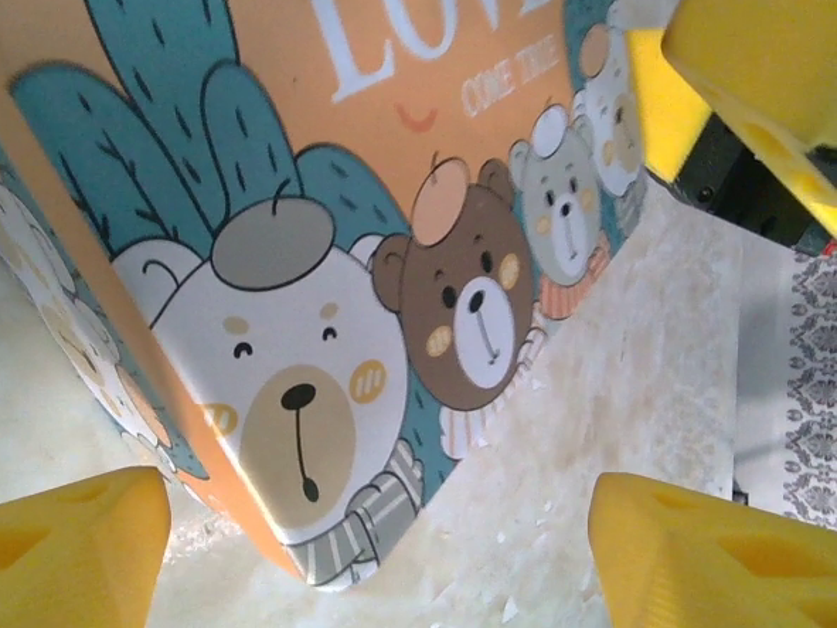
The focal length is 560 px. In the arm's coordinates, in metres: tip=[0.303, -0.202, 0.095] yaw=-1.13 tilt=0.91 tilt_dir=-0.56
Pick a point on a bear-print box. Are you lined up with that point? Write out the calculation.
Bear-print box: pixel (303, 194)
Where the gripper would land, going straight down: (349, 488)
Offset right in the image ≈ -0.012 m
Offset up in the image ≈ 0.050 m
Image right, in the arm's axes = (cos(yaw), sin(yaw)) = (cos(-1.13), sin(-1.13)) = (0.427, -0.904)
Image up, in the arm's axes = (-sin(yaw), cos(yaw)) = (0.904, 0.427)
Move = offset right × image right + offset up × image up = -0.012 × (0.427, -0.904) + 0.050 × (0.904, 0.427) = (0.040, 0.032) m
Target = tip + move = (0.303, -0.202) + (0.040, 0.032) = (0.343, -0.170) m
Length of the move = √(0.040² + 0.032²) = 0.051 m
Lined up (within 0.02 m)? 0.051 ≥ 0.02, so no
